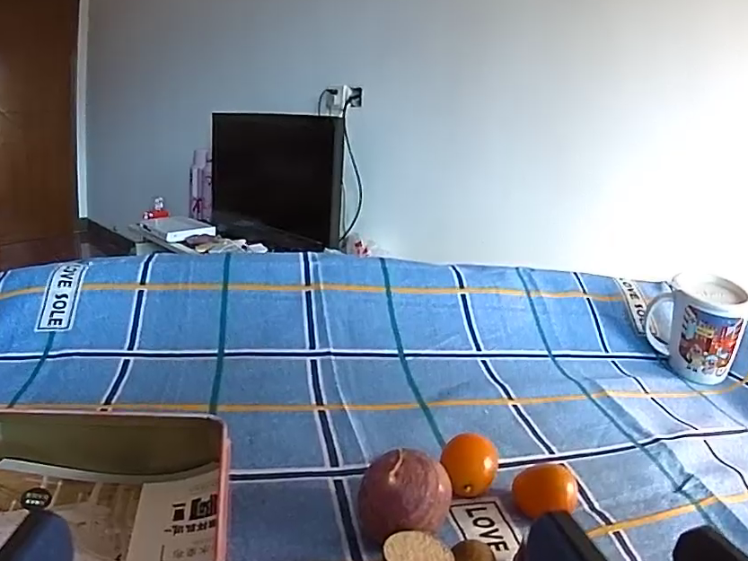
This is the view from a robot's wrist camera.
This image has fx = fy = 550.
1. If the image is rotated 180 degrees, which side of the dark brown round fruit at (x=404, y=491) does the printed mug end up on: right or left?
left
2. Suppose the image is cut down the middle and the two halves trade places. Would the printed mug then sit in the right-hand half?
no
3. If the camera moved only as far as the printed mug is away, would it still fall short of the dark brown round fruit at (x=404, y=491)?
no
